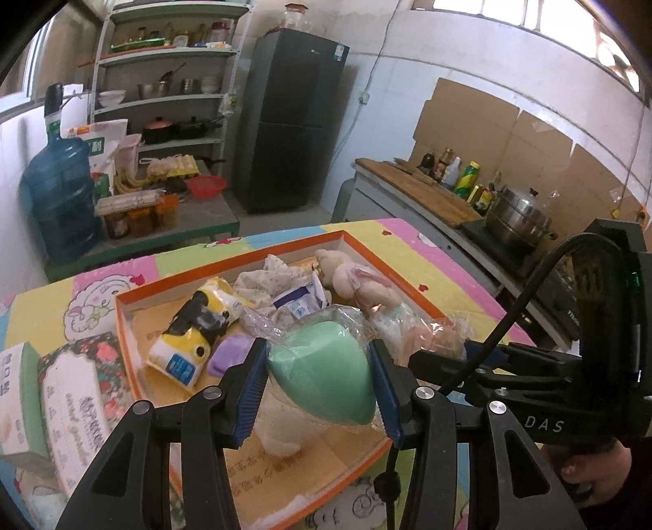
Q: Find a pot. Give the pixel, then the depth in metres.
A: (517,219), 0.70 metres
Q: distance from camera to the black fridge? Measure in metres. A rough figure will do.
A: 1.55 metres.
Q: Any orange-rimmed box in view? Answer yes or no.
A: Yes.
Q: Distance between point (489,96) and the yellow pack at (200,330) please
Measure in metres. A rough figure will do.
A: 1.61 metres.
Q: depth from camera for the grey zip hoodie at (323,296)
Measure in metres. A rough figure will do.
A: Not visible.
